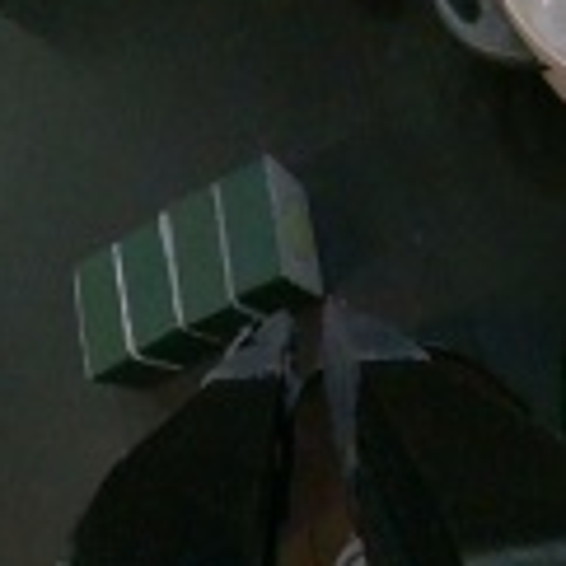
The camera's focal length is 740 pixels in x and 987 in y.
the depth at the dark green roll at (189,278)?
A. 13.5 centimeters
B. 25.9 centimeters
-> B. 25.9 centimeters
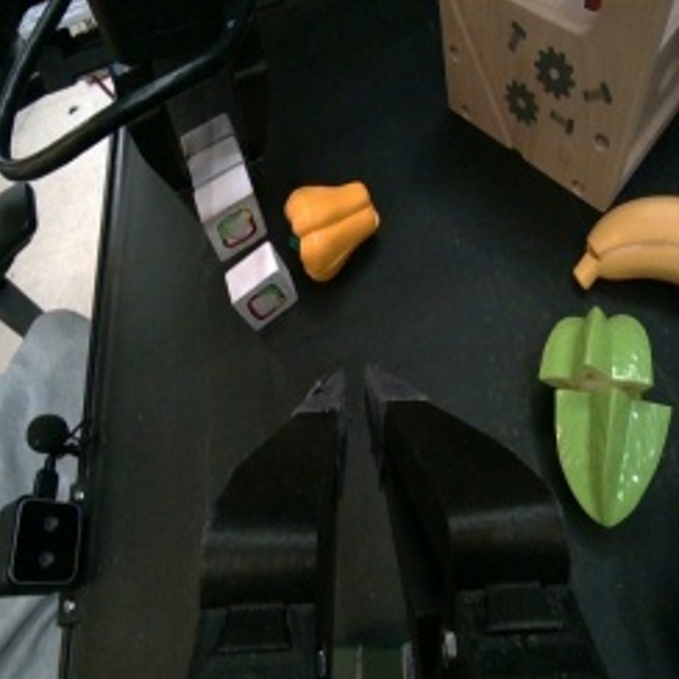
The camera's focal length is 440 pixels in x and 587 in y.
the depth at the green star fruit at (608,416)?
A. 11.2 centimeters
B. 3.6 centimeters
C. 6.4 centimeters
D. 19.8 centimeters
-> D. 19.8 centimeters
